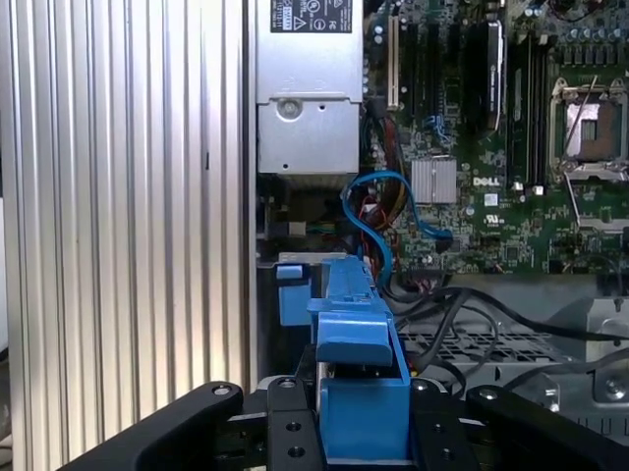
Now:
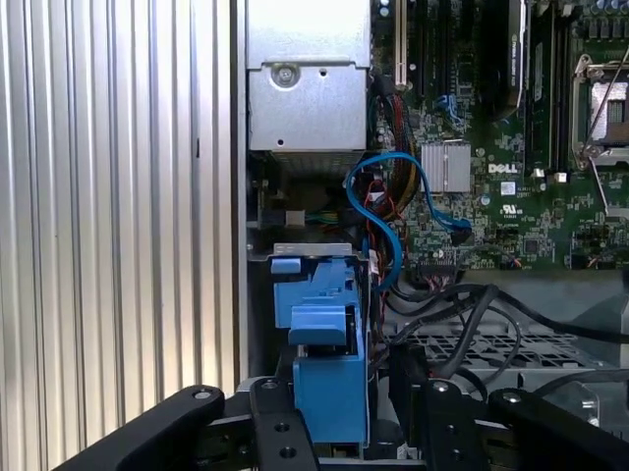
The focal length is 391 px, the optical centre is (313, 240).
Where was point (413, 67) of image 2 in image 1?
[404, 89]
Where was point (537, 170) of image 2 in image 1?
[516, 183]
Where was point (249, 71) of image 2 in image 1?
[258, 105]
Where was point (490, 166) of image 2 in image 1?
[475, 179]
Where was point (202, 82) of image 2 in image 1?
[212, 101]
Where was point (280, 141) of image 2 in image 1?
[285, 165]
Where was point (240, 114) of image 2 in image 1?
[250, 140]
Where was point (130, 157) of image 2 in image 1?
[145, 169]
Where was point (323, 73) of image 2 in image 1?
[322, 107]
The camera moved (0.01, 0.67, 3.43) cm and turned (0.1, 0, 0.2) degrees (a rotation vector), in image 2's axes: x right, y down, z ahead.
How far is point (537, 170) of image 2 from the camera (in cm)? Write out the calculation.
Same point in image 1: (516, 183)
Lens distortion: small
Without the rotation = (516, 183) rotated by (-0.1, 0, -0.2) degrees = (516, 183)
Disparity in x = 516 - 537 = -21 px
Pixels from centre = 516 - 313 = 203 px
Depth = (focal length × move right - pixels from centre × move ahead) / disparity = (391 × 0.01 - 203 × 3.43) / (-21) = (3.91 - 696.29) / (-21) = -692.38 / (-21) = 33.0 cm
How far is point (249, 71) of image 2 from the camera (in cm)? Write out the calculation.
Same point in image 1: (258, 105)
Lens distortion: small
Without the rotation = (258, 105) rotated by (-0.1, 0, -0.2) degrees = (258, 106)
Disparity in y = 106 - 71 = 35 px
Pixels from centre = 106 - 240 = -134 px
Depth = (focal length × move down - pixels from centre × move ahead) / disparity = (391 × 0.67 - (-134) × 3.43) / 35 = (261.97 - (-459.62)) / 35 = 721.59 / 35 = 20.6 cm
